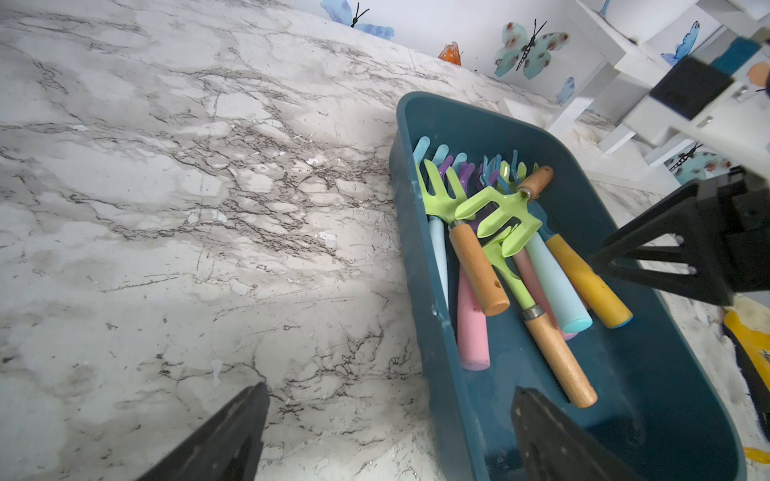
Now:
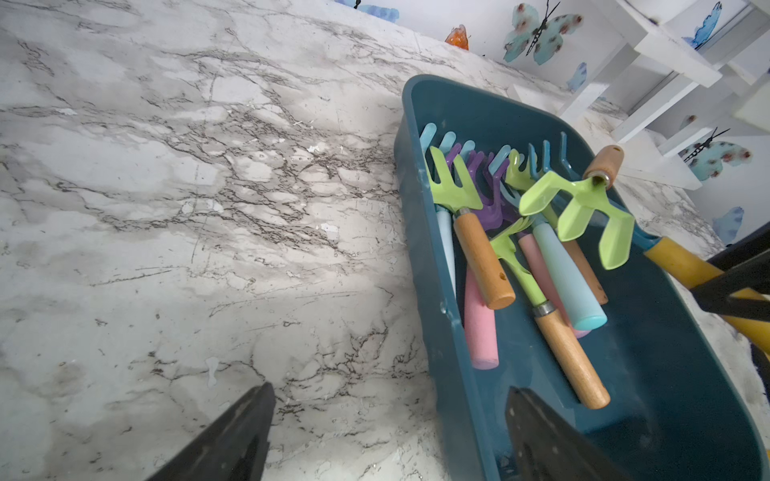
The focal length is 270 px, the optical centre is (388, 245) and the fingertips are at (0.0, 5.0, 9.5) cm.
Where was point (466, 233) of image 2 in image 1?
[461, 243]
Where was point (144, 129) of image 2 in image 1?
[152, 143]
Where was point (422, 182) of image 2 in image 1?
[415, 193]
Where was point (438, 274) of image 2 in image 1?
[429, 279]
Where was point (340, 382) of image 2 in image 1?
[338, 382]
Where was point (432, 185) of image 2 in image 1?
[425, 196]
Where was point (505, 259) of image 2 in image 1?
[496, 265]
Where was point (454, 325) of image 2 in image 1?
[444, 326]
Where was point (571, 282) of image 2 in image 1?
[558, 287]
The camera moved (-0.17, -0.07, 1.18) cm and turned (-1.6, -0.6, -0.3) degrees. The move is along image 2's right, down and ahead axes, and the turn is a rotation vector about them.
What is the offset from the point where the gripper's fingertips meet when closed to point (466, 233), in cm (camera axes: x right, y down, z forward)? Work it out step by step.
Match in image 1: (461, 243)
Lens distortion: small
Without the rotation = (461, 243) rotated by (1.6, 0.6, 0.3) degrees = (464, 236)
Shift in y = 236 - 233 = 3 px, too small to triangulate
Depth ~ 22.4 cm
Right of the camera = (x - centre x) * depth / focal length = (466 - 388) * 22.4 / 270 = 6.5 cm
Down from the camera = (y - centre y) * depth / focal length = (233 - 245) * 22.4 / 270 = -1.0 cm
From the fingertips = (right, down, depth) - fingertips = (6.5, -1.0, 22.4) - (0.0, 5.0, 9.5) = (6.5, -6.0, 12.9) cm
If I closed now, would that point be between the fingertips? no
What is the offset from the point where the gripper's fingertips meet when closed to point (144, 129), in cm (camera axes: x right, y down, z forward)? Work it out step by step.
Match in image 1: (152, 143)
Lens distortion: small
Without the rotation = (152, 143) rotated by (1.6, 0.6, 0.3) degrees = (155, 134)
Shift in x = 155 - 144 = 11 px
Pixels from centre = 155 - 388 = -233 px
Depth = (focal length * move right - pixels from centre * move ahead) / shift = (270 * (-0.17) - (-233) * 1.18) / 11 = (-45.9 - (-274.94)) / 11 = 229.04 / 11 = 20.8 cm
Right of the camera ~ -18.9 cm
Down from the camera ~ -8.4 cm
From the fingertips = (right, down, depth) - fingertips = (-18.9, -8.4, 20.8) - (0.0, 5.0, 9.5) = (-18.9, -13.4, 11.3) cm
If I closed now, would that point be between the fingertips? no
